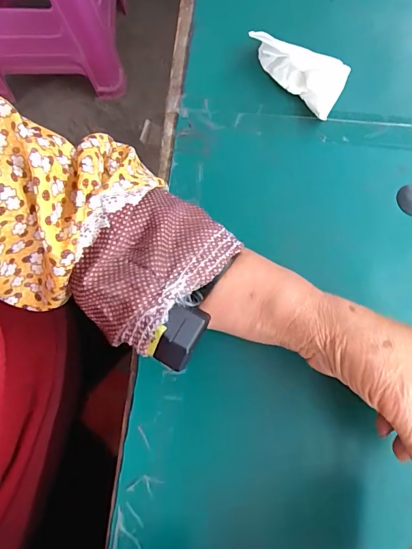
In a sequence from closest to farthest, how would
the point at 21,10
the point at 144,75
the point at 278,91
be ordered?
the point at 278,91 → the point at 21,10 → the point at 144,75

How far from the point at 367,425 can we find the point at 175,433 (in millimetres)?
143

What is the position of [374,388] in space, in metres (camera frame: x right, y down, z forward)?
(0.092, 0.059, 0.219)

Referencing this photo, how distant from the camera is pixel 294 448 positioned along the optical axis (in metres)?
0.318

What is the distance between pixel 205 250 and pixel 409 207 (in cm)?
19.1

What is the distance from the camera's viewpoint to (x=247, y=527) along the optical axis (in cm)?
31.0

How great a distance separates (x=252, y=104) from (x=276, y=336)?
0.205 meters

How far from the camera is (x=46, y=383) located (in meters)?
0.338

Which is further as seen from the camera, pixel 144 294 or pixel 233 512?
pixel 233 512

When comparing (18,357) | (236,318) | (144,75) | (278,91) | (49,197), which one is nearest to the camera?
(49,197)

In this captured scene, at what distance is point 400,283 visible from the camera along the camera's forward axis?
0.311m

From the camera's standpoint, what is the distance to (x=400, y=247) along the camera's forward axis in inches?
12.43

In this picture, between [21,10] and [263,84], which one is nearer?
[263,84]

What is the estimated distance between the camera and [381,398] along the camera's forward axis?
218 millimetres

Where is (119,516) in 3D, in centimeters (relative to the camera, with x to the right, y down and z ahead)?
(-5.4, 15.1, 28.3)

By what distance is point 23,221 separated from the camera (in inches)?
9.09

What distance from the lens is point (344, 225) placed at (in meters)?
0.322

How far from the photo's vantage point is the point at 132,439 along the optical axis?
28.9 centimetres

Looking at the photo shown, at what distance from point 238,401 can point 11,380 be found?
0.164 metres

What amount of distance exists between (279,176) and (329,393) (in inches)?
6.94

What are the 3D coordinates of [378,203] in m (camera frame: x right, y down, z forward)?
(0.149, -0.063, 0.322)

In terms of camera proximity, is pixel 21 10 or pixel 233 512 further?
pixel 21 10

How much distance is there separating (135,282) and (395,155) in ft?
0.838
